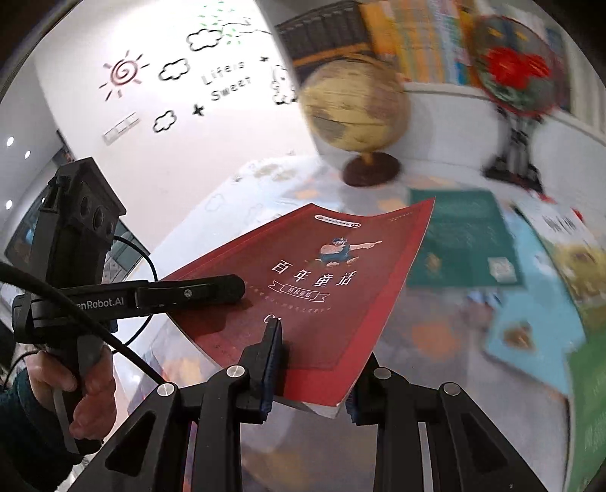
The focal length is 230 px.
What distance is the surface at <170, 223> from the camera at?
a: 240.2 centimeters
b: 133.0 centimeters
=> b
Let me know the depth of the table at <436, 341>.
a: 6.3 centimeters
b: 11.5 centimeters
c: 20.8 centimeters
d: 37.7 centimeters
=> c
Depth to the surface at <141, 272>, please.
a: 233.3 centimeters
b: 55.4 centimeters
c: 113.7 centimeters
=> b
